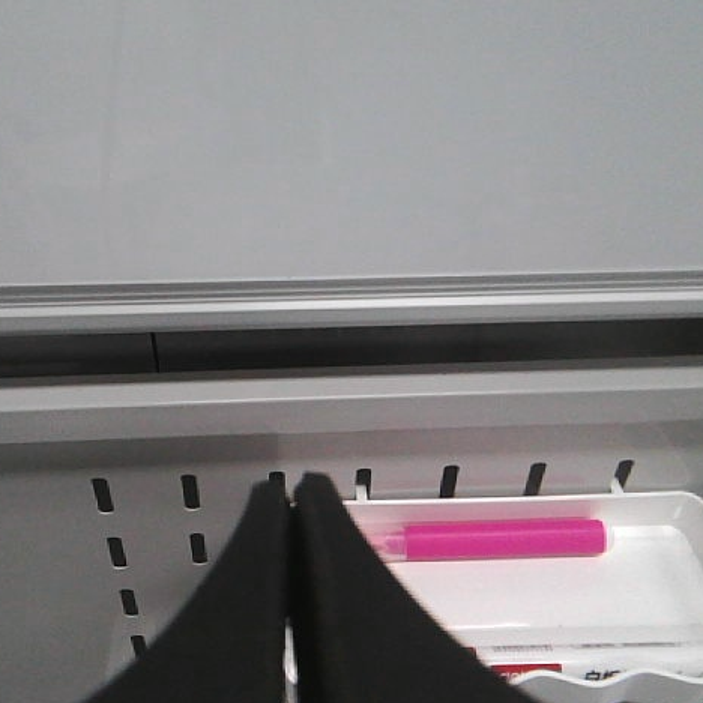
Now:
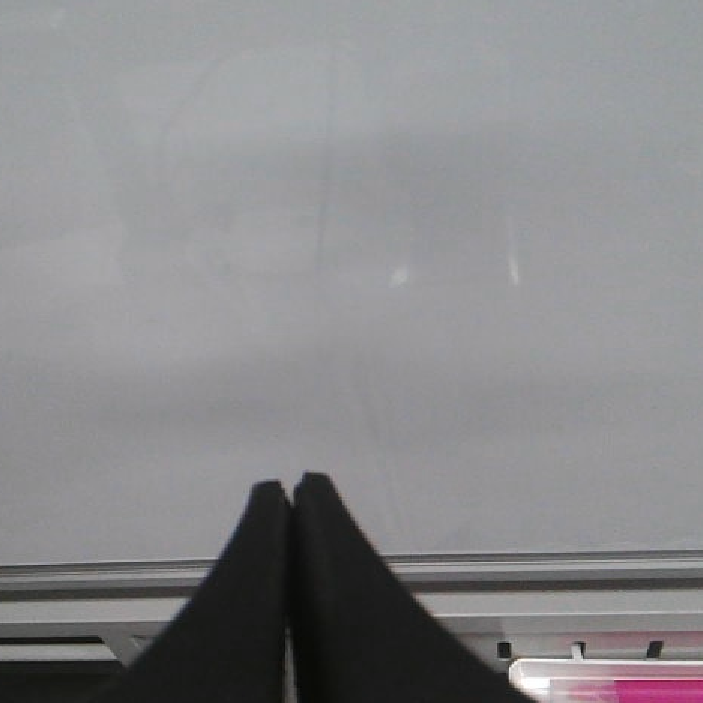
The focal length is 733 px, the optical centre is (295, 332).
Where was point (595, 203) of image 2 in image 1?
out of view
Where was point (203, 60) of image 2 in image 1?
out of view
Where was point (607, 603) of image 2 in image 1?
[396, 386]
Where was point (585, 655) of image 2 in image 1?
[370, 494]
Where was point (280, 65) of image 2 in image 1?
out of view
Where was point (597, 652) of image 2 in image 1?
[384, 485]
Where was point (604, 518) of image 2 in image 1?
[395, 230]
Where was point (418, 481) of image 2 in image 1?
[167, 140]
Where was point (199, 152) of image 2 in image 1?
out of view
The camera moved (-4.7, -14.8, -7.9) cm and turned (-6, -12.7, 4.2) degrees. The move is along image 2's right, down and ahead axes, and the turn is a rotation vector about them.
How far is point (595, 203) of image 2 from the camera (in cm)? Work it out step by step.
Same point in image 1: out of view, so can't triangulate
Estimated depth ≈ 22.6 cm
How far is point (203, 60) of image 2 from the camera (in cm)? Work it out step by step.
Same point in image 1: out of view, so can't triangulate
Estimated depth ≈ 20.7 cm
